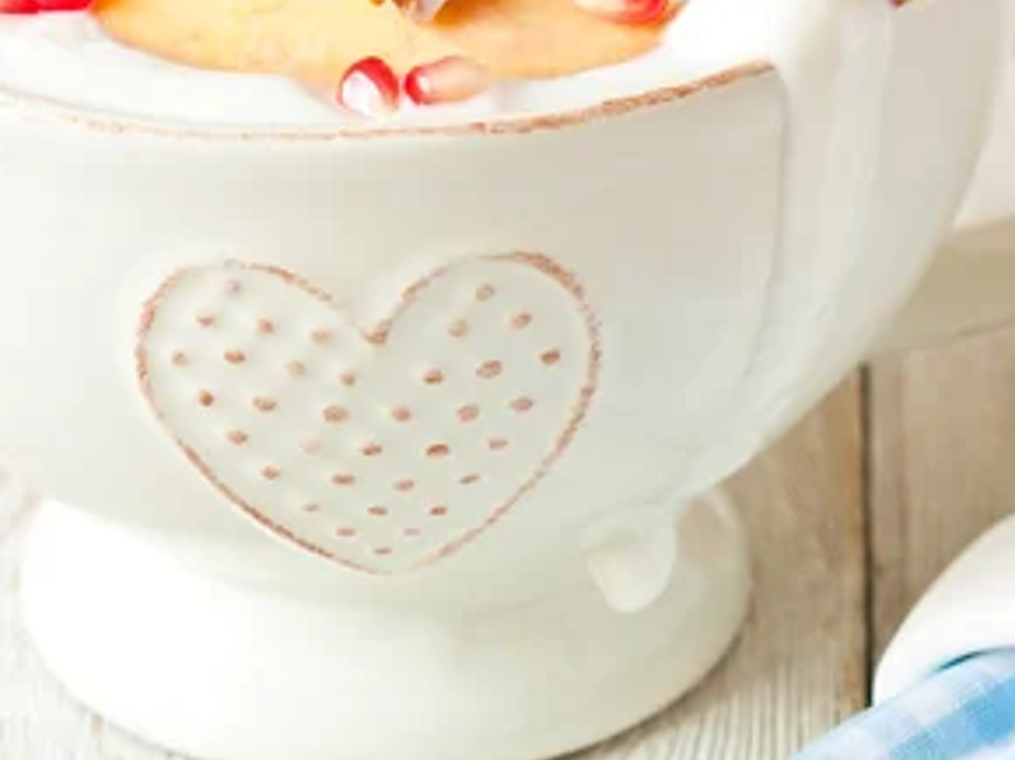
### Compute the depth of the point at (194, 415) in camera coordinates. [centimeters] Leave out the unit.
54.4

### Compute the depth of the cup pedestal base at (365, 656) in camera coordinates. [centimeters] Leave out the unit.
59.6

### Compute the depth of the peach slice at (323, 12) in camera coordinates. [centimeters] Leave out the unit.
53.6

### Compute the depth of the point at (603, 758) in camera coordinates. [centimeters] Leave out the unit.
60.5

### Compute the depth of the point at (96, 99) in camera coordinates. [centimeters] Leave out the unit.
52.4

